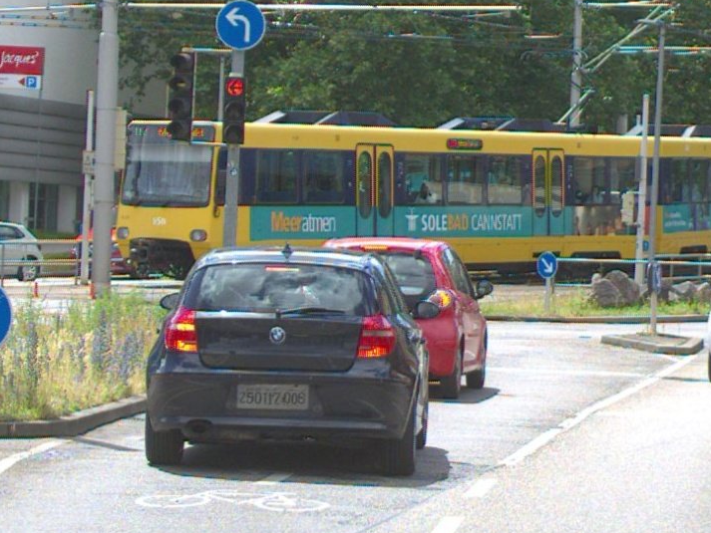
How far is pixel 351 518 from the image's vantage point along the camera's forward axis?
1817 centimetres

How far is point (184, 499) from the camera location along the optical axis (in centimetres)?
1902

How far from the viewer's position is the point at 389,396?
20.9 meters

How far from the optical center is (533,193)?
79.4m

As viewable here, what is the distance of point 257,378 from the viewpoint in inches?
821

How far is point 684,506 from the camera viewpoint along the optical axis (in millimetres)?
19451

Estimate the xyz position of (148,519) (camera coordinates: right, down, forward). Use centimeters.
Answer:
(-108, 131, 1786)

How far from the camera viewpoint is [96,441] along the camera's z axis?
23.3 metres

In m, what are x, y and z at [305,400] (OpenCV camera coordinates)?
(-0.30, 0.82, 20.90)

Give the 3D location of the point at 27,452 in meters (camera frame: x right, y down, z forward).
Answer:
(-2.11, 1.19, 21.96)

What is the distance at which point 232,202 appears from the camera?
230 feet

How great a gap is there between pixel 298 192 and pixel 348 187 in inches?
106

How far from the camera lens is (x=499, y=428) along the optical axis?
26.8 m
